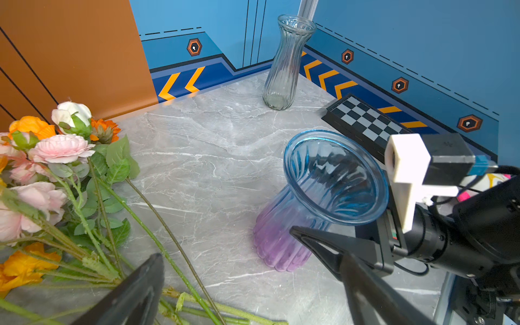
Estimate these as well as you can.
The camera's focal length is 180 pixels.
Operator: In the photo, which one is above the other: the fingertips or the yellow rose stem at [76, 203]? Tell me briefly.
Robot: In the photo, the yellow rose stem at [76, 203] is above the fingertips.
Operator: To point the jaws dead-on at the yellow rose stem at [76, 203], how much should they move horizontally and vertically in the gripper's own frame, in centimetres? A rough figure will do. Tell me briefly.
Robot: You'd move 26 cm to the left and 9 cm down.
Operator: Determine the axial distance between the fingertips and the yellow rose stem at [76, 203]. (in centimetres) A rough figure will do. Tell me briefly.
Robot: Roughly 15 cm.
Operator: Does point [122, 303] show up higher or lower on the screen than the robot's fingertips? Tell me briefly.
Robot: In the photo, point [122, 303] appears lower than the robot's fingertips.
